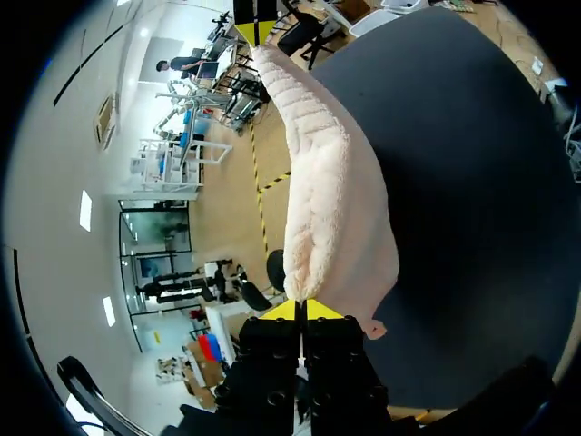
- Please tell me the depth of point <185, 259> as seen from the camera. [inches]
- 165.2 in.
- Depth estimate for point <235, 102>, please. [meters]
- 1.922 m.
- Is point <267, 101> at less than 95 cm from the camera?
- No.
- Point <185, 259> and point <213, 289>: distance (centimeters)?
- 233.9 cm.
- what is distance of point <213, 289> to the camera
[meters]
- 2.496 m.
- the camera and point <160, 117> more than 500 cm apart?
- No.
